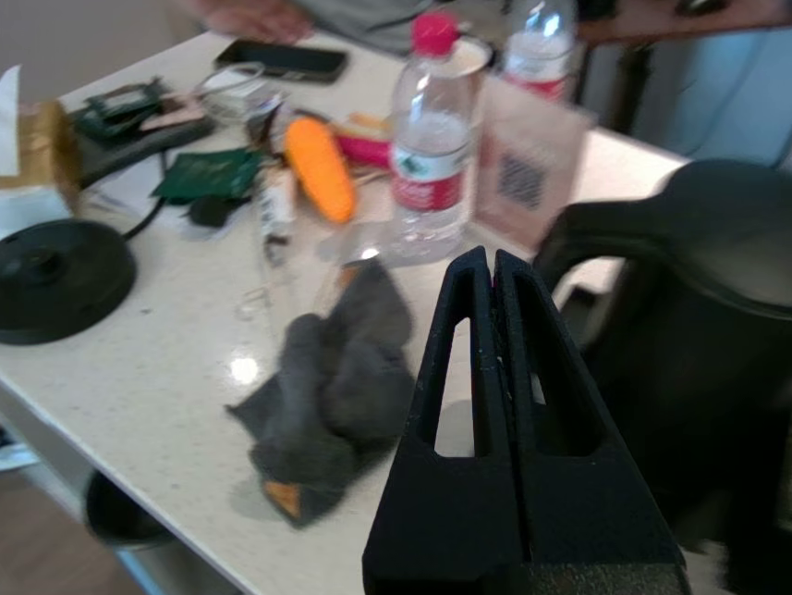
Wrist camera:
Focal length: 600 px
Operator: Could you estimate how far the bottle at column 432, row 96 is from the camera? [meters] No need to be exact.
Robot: 0.45 meters.
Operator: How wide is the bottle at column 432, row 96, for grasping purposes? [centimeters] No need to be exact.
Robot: 6 centimeters.
